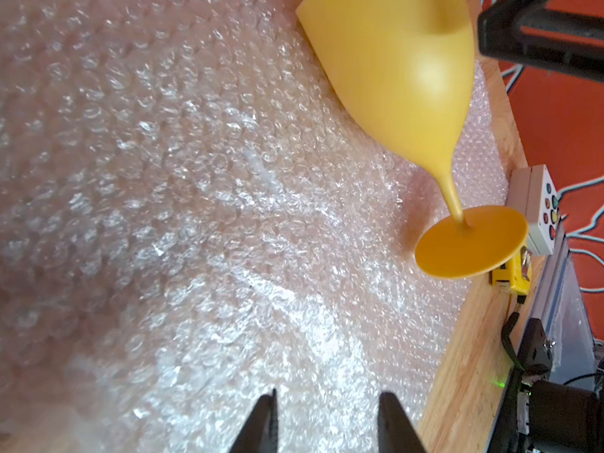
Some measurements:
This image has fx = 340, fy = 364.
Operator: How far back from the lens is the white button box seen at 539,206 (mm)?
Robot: I'd estimate 346mm.
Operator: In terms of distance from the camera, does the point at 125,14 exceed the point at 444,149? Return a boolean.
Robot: false
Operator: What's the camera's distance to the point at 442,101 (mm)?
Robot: It's about 171mm away.
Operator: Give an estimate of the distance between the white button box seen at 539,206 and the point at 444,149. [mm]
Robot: Somewhere around 234mm.
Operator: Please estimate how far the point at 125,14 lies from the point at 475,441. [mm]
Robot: It's about 364mm.
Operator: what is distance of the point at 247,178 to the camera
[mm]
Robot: 168mm, roughly.
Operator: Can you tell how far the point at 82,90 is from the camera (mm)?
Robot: Its depth is about 128mm.
